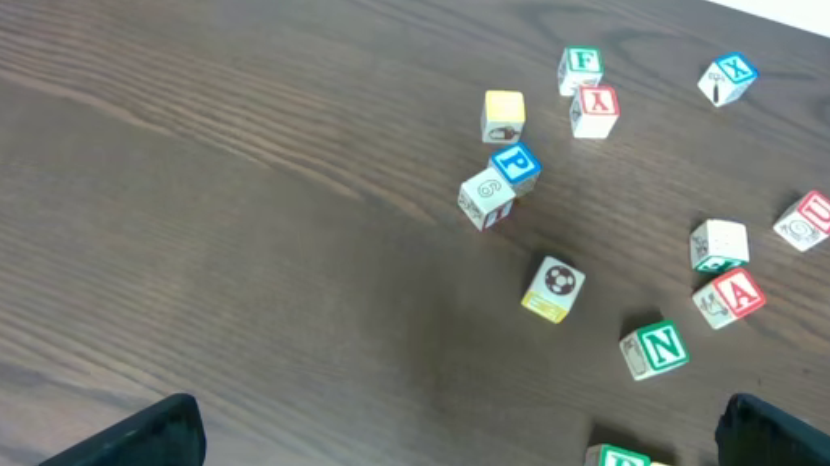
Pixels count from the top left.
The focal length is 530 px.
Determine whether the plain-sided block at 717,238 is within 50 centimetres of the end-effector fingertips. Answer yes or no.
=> Yes.
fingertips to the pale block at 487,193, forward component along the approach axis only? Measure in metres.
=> About 0.287 metres.
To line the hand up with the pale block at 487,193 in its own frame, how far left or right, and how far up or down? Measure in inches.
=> Right 0.9 inches, then down 2.6 inches.
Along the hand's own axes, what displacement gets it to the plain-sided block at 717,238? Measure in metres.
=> Right 0.190 metres, then down 0.095 metres, then forward 0.274 metres.
